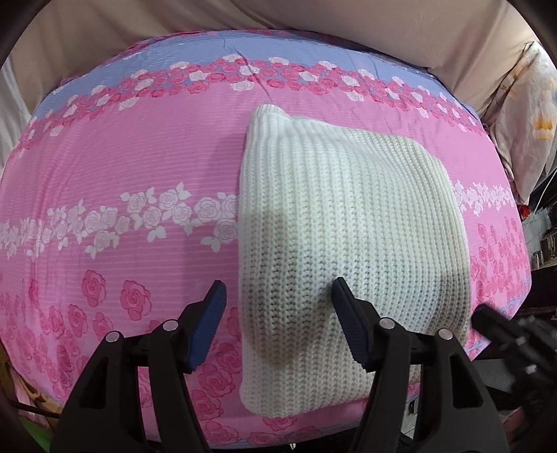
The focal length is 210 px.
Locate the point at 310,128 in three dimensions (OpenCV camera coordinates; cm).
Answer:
(3.1, -9.6, 19.1)

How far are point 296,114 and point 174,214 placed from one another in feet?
0.655

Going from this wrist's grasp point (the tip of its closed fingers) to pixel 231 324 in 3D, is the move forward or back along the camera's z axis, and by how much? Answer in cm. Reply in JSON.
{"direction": "forward", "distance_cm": 3.8}

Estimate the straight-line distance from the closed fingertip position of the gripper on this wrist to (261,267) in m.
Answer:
0.014

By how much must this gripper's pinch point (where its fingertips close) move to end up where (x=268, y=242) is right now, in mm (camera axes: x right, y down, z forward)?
(-6, -25, 5)

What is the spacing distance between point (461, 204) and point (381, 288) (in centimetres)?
25.5

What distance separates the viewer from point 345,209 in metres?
0.145

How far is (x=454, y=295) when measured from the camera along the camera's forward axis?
0.129 metres

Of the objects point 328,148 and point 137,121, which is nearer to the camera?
point 328,148

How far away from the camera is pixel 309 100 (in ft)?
0.900

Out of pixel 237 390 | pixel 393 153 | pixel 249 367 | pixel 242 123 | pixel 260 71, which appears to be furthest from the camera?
pixel 260 71

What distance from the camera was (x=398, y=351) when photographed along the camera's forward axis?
0.186 ft

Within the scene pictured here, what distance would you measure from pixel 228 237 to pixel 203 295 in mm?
58

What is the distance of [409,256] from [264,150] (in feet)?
0.468

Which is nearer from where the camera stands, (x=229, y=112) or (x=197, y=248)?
(x=197, y=248)

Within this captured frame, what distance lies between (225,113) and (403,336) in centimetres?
28.8

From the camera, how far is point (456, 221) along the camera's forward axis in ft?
0.517

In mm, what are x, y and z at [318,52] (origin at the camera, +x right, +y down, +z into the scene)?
(88, -380, 347)

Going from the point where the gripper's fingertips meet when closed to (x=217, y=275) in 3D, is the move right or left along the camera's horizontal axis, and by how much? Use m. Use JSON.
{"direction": "left", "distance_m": 0.054}

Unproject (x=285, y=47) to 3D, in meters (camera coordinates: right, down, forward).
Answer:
(0.016, -0.383, 0.340)

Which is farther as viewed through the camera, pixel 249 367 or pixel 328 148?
pixel 328 148

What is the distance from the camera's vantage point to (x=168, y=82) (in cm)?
25.4

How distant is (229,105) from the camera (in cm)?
25.2

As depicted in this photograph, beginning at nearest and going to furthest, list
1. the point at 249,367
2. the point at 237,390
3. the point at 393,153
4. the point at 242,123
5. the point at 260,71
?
the point at 249,367
the point at 237,390
the point at 393,153
the point at 242,123
the point at 260,71

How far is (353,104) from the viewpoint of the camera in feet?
0.933

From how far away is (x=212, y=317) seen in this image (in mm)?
94

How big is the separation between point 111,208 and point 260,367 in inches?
8.47
